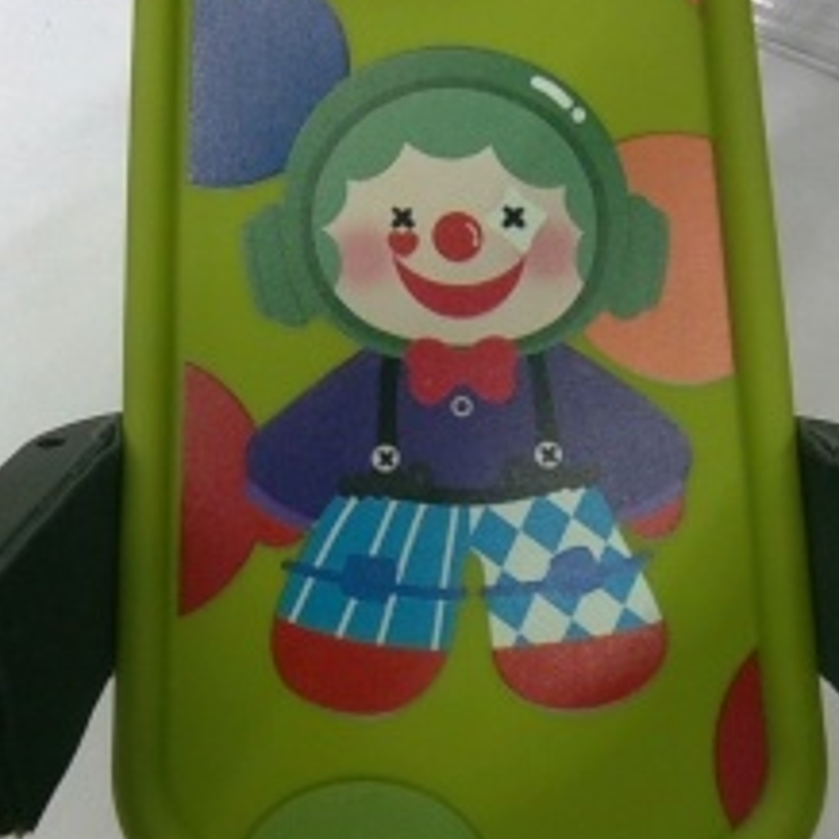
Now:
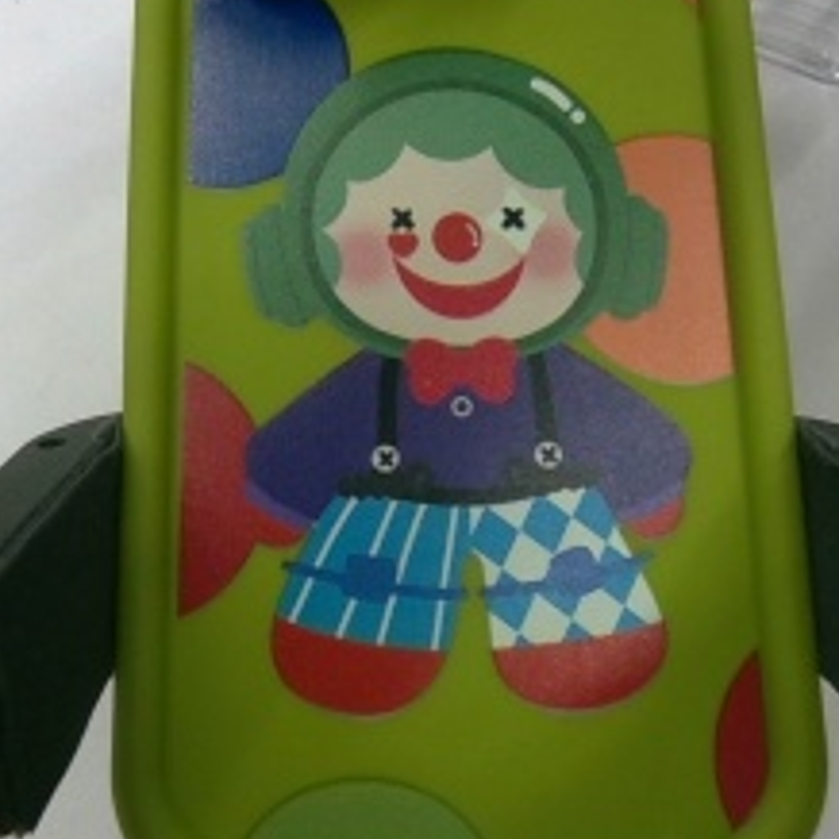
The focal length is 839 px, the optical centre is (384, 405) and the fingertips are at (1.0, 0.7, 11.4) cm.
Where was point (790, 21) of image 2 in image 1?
[834, 29]
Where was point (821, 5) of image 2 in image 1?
out of view
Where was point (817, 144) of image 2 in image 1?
out of view
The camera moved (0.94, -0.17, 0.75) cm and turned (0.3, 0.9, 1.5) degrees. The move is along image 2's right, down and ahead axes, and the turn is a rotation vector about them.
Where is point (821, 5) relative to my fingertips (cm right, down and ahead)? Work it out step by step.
Same point in image 1: out of view, so can't triangulate
Estimated depth ≈ 26.2 cm
Right of the camera ≈ 13.8 cm
Down from the camera ≈ -12.6 cm
Offset = (right, down, depth) − fingertips = (13.8, -12.6, 26.2) − (1.0, 0.7, 11.4) = (12.8, -13.3, 14.8) cm
Between the fingers? no
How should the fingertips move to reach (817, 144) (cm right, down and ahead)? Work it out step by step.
Same point in image 1: out of view, so can't triangulate
Estimated depth ≈ 23.2 cm
Right of the camera ≈ 12.1 cm
Down from the camera ≈ -7.3 cm
Offset = (right, down, depth) − fingertips = (12.1, -7.3, 23.2) − (1.0, 0.7, 11.4) = (11.1, -8.0, 11.8) cm
Between the fingers? no
